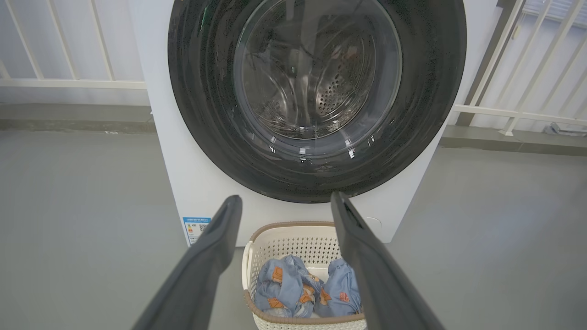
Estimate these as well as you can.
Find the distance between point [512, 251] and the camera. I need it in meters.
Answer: 0.696
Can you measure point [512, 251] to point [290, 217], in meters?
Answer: 0.729
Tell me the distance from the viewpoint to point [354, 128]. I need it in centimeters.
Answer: 47.9
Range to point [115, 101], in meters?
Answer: 1.272
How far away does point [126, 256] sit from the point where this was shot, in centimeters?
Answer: 56.7
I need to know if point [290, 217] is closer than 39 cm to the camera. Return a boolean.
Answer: false
